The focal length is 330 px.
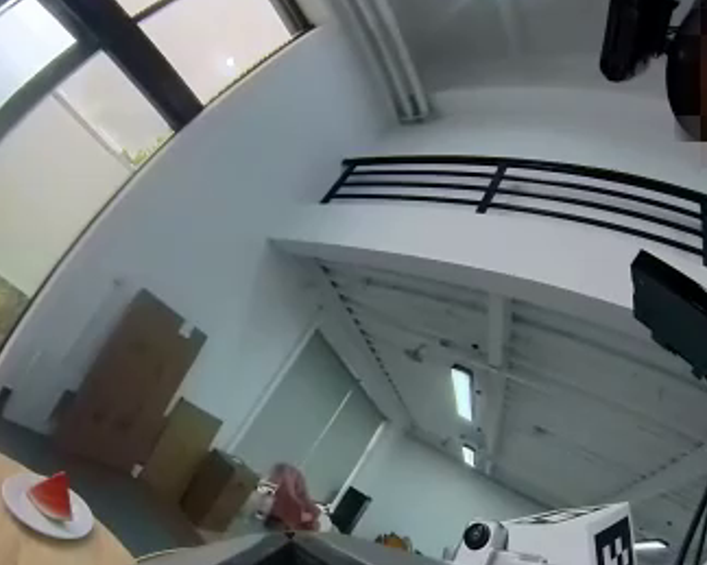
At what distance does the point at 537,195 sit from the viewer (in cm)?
237.2

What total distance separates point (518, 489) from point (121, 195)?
572.2cm

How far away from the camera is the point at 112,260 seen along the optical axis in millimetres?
1892

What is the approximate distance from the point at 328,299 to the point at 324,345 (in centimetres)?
55.3

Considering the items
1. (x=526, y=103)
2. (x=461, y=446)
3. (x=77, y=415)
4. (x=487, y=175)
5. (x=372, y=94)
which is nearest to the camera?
(x=77, y=415)

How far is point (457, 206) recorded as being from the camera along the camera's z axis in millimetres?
2636

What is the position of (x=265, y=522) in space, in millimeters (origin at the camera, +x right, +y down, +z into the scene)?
(-879, 2529, 2788)

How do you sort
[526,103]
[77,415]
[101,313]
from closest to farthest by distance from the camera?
[77,415] → [101,313] → [526,103]

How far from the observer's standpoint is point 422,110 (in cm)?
374.0

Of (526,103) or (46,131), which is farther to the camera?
(526,103)

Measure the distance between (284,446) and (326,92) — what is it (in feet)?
12.488

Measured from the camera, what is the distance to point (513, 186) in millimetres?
2566

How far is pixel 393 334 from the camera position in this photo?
11.711 ft

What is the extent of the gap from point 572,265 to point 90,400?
3042 millimetres

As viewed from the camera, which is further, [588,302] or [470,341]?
[470,341]

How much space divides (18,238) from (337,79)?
10.352ft

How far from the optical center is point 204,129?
2.338 meters

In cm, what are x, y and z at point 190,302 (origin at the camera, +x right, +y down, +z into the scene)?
(-125.1, 11.2, 237.5)

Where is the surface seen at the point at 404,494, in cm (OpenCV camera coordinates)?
(90.0, 315.0, 436.6)

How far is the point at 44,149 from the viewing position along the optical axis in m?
1.674

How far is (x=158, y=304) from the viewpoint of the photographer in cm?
199.1

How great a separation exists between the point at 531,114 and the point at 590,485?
4.161m

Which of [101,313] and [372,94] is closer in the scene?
[101,313]
